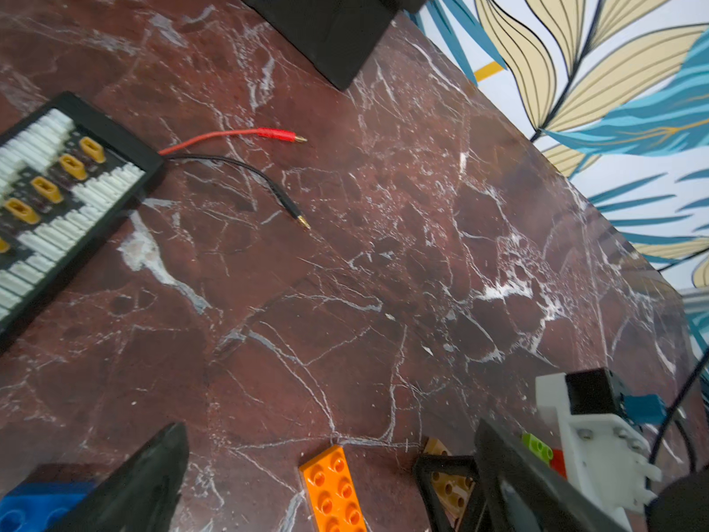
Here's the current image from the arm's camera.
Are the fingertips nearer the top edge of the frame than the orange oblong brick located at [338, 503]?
Yes.

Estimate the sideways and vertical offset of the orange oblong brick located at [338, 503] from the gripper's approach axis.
Go 0.2 in right and 5.3 in down.

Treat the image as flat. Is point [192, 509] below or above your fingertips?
Point [192, 509] appears below the fingertips in the image.

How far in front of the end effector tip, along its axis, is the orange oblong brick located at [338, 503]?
About 1.9 in along the axis.

